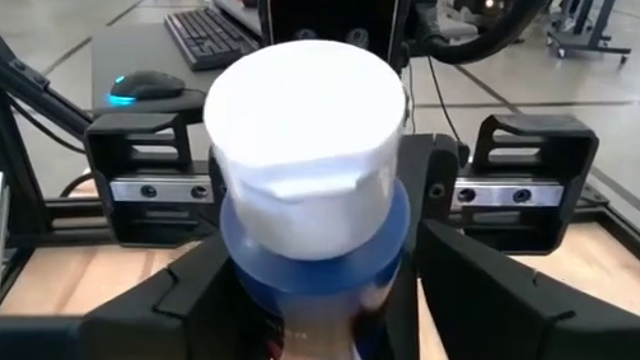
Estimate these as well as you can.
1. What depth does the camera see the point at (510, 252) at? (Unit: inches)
approximately 6.9 in
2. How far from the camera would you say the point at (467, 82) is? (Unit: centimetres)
approximately 341.1 cm
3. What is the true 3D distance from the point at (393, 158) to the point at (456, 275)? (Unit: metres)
approximately 0.038 m
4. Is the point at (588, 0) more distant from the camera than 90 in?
yes
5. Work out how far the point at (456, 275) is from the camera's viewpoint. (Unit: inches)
approximately 3.4 in
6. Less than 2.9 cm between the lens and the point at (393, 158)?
no
